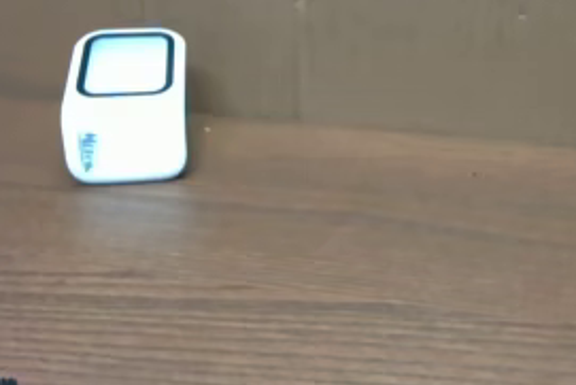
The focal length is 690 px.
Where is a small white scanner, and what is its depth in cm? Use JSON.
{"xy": [124, 141], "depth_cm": 51.4}
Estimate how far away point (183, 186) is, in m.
0.534
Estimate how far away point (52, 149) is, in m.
0.581
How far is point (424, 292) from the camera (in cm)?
42.2
